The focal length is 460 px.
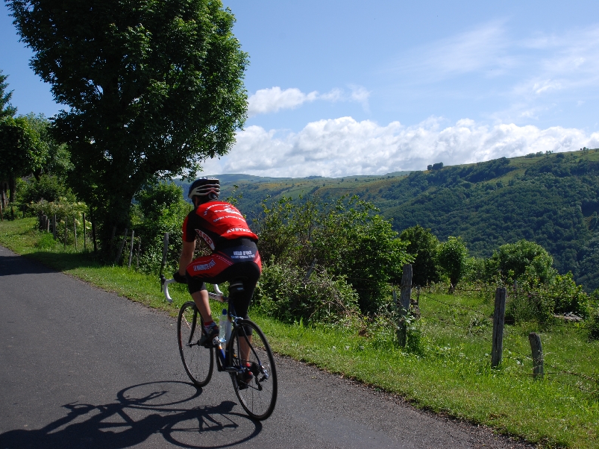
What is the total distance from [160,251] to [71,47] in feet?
24.3

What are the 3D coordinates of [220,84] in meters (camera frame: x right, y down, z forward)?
(-2.94, -5.22, 17.06)

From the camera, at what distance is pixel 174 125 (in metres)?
16.4

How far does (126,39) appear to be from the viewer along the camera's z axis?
50.0 ft

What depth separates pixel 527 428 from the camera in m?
4.01

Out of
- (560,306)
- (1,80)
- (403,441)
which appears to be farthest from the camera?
(1,80)

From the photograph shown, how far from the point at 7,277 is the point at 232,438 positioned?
453 inches

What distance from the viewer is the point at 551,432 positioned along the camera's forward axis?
3.90 meters

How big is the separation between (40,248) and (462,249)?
1917 inches

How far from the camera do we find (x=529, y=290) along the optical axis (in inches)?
1017

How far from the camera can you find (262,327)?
7.70 metres

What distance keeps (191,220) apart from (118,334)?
3690 millimetres

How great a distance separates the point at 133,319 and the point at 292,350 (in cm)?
339

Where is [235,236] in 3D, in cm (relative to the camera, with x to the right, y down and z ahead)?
(-59, 11, 421)

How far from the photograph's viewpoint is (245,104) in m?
18.6

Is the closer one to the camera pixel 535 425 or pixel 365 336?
pixel 535 425

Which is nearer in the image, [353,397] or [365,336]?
[353,397]

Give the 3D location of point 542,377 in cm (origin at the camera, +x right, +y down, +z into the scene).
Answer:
(353, 222, 653)

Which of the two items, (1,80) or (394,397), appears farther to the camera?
(1,80)

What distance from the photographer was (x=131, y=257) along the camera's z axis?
52.4 ft

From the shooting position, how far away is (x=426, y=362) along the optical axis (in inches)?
255

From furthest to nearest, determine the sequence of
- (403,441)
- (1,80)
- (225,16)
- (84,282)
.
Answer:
(1,80), (225,16), (84,282), (403,441)

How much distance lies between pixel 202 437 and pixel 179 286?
28.0 ft
